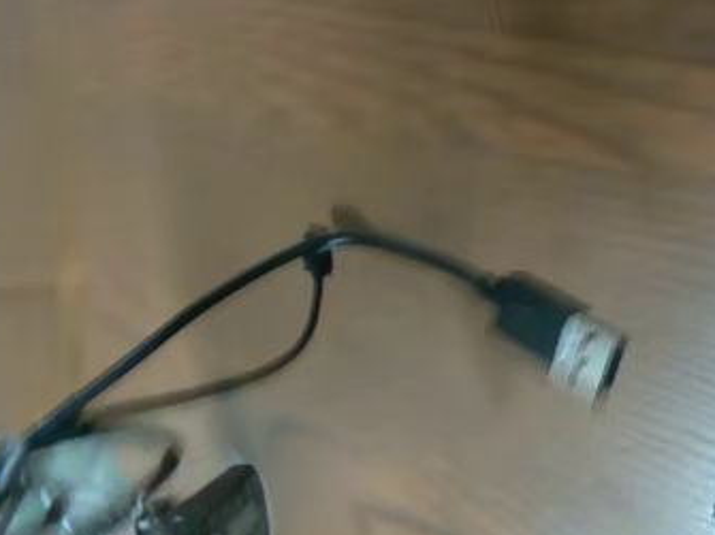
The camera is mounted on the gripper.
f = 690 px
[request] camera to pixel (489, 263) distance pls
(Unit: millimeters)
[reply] 282 millimeters
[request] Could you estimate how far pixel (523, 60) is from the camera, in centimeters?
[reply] 25.3 centimeters
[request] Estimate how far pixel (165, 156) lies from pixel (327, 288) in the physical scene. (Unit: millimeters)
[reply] 271 millimeters
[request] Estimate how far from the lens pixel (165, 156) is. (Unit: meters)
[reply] 0.609 meters
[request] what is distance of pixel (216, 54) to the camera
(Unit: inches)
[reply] 19.4 inches
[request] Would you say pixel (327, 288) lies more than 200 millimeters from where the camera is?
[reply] yes
